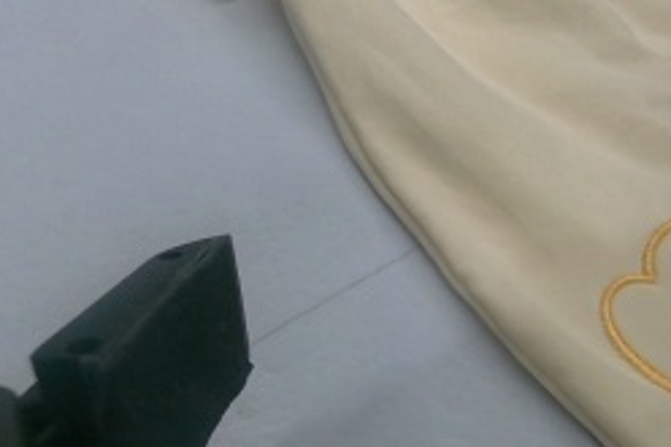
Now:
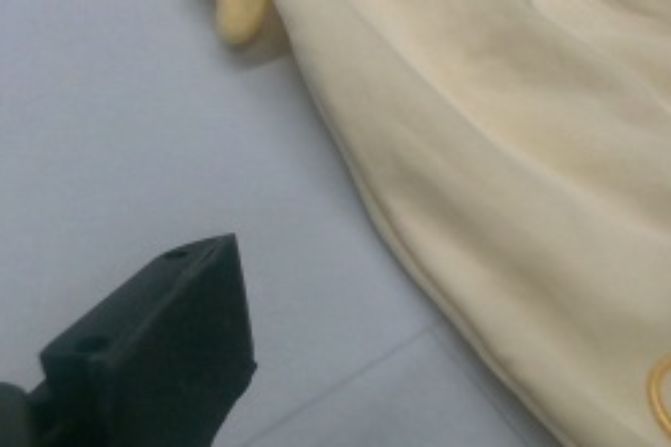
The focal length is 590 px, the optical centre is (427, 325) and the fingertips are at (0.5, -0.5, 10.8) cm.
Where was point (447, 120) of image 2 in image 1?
[426, 48]
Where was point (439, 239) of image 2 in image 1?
[409, 162]
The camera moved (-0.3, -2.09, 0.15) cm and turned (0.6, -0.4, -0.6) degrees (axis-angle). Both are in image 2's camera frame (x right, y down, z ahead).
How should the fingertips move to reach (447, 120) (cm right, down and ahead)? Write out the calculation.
Same point in image 1: (426, 48)
Lens distortion: small
Corrected for the turn = (426, 48) rotated by (-0.6, 0.4, 0.6) degrees = (433, 56)
Shift in y = 56 - 120 = -64 px
Pixels from centre = 56 - 325 = -269 px
Depth = (focal length * move down - pixels from centre * move ahead) / shift = (590 * (-2.09) - (-269) * 0.15) / (-64) = (-1233.1 - (-40.35)) / (-64) = -1192.75 / (-64) = 18.6 cm
Right of the camera = (x - centre x) * depth / focal length = (447 - 427) * 18.6 / 590 = 0.6 cm
Down from the camera = (y - centre y) * depth / focal length = (120 - 325) * 18.6 / 590 = -6.5 cm
From the fingertips = (right, down, depth) - fingertips = (0.6, -6.5, 18.6) - (0.5, -0.5, 10.8) = (0.1, -6.0, 7.8) cm
Between the fingers? no
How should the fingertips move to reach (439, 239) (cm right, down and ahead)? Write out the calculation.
Same point in image 1: (409, 162)
Lens distortion: small
Corrected for the turn = (409, 162) rotated by (-0.6, 0.4, 0.6) degrees = (415, 169)
Shift in y = 169 - 239 = -70 px
Pixels from centre = 169 - 325 = -156 px
Depth = (focal length * move down - pixels from centre * move ahead) / shift = (590 * (-2.09) - (-156) * 0.15) / (-70) = (-1233.1 - (-23.4)) / (-70) = -1209.7 / (-70) = 17.3 cm
Right of the camera = (x - centre x) * depth / focal length = (439 - 427) * 17.3 / 590 = 0.4 cm
Down from the camera = (y - centre y) * depth / focal length = (239 - 325) * 17.3 / 590 = -2.5 cm
From the fingertips = (right, down, depth) - fingertips = (0.4, -2.5, 17.3) - (0.5, -0.5, 10.8) = (-0.1, -2.0, 6.5) cm
Between the fingers? no
